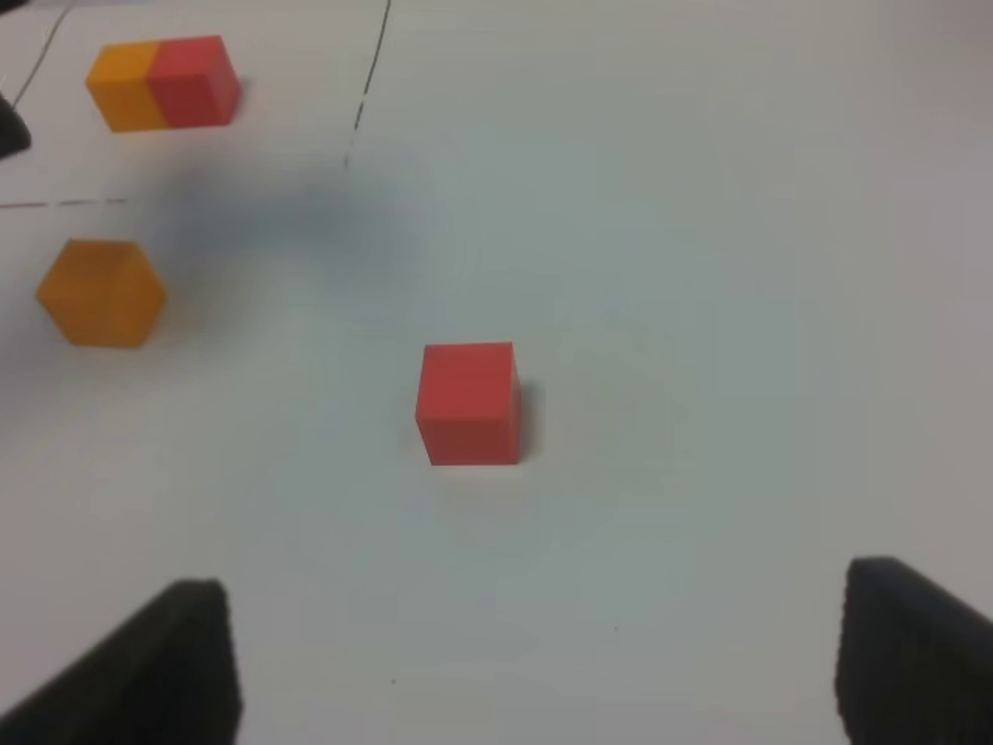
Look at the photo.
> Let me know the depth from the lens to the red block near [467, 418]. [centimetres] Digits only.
39.2
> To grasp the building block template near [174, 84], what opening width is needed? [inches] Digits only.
2.2
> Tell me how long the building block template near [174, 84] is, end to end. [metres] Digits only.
0.089
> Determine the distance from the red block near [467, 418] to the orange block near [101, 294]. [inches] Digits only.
8.1
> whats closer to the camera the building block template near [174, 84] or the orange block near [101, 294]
orange block
